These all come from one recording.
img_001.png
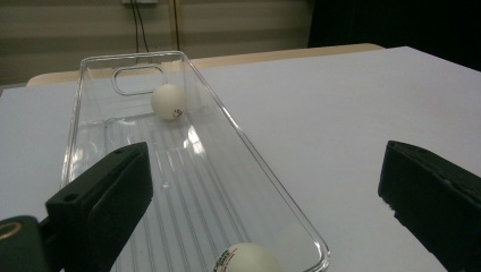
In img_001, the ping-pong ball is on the left.
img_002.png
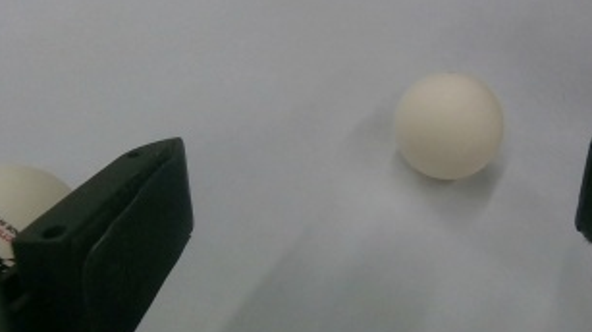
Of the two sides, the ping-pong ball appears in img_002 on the right.
